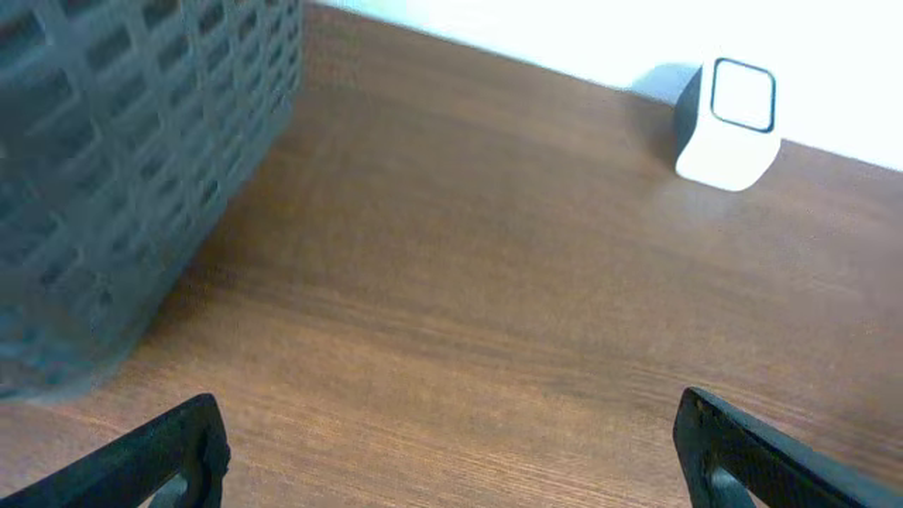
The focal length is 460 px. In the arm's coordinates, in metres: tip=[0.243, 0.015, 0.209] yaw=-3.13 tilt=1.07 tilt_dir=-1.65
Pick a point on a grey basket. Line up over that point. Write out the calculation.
Grey basket: pixel (148, 83)
Spot straight below the gripper: below the picture
Offset right in the picture ~ -0.137 m
Offset up in the picture ~ 0.161 m
Picture right, in the arm's axes = (cos(yaw), sin(yaw)) = (cos(-3.13), sin(-3.13)) = (-1.000, -0.012)
Picture up, in the arm's axes = (-sin(yaw), cos(yaw)) = (0.012, -1.000)
Move = offset right * picture right + offset up * picture up = -0.137 * (-1.000, -0.012) + 0.161 * (0.012, -1.000) = (0.139, -0.159) m
New position = tip + move = (0.243, 0.015) + (0.139, -0.159) = (0.382, -0.144) m
Distance to move = sqrt(0.139**2 + (-0.159)**2) = 0.211 m
Lined up before the move (within 0.02 m)? 0.211 >= 0.02, so no
